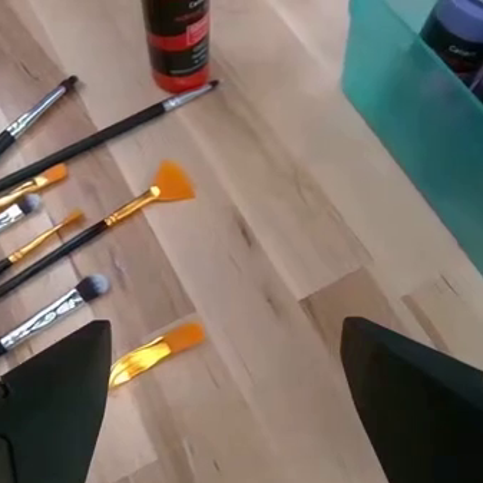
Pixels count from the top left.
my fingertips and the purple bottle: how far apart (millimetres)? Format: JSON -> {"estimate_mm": 170}
